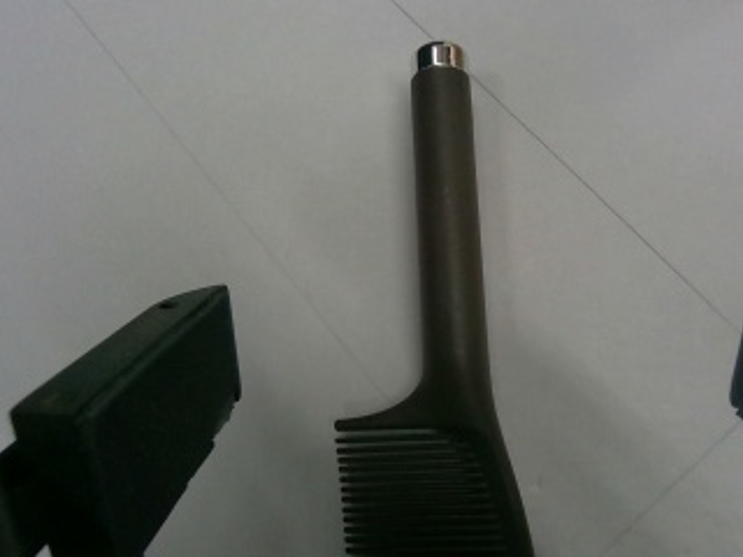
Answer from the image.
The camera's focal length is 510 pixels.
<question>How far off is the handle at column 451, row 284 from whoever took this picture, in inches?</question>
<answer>6 in</answer>
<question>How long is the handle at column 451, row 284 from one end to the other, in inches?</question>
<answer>4 in</answer>
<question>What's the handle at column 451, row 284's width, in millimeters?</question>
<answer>17 mm</answer>
